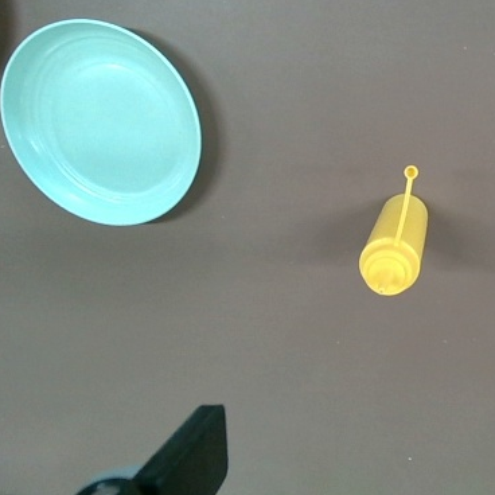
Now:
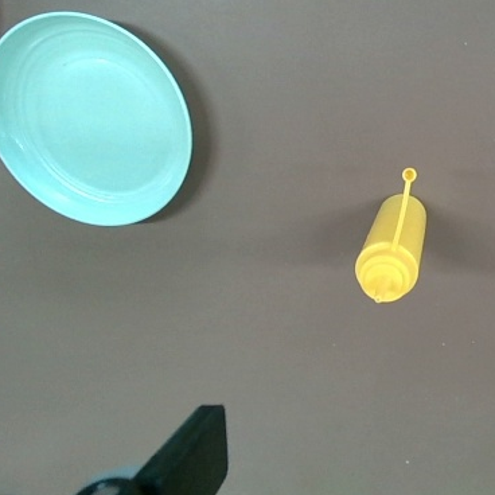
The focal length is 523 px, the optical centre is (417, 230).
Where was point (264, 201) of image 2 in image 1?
[270, 201]
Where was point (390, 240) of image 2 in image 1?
[393, 235]
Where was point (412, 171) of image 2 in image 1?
[413, 168]
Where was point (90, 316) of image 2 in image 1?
[101, 315]
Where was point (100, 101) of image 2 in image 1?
[113, 105]
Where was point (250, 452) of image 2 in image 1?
[256, 449]
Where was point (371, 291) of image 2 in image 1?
[375, 284]
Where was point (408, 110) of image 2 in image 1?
[410, 113]
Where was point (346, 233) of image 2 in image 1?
[350, 232]
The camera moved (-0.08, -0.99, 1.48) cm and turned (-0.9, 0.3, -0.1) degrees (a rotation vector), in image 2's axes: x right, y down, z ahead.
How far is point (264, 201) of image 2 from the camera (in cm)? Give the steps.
Match in image 1: (270, 201)
Lens distortion: small
With the camera's turn undone = (270, 201) rotated by (0.9, -0.3, 0.1) degrees = (267, 192)
Disparity in y = 192 - 201 = -9 px, too small to triangulate
Estimated depth ≈ 52.8 cm
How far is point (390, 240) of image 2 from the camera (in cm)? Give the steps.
Match in image 1: (393, 235)
Lens distortion: small
With the camera's turn undone = (393, 235) rotated by (0.9, -0.3, 0.1) degrees = (390, 227)
Disparity in y = 227 - 240 = -13 px
Pixels from centre = 227 - 230 = -3 px
Depth = (focal length * move down - pixels from centre * move ahead) / disparity = (523 * (-0.99) - (-3) * 1.48) / (-13) = (-517.77 - (-4.44)) / (-13) = -513.33 / (-13) = 39.5 cm
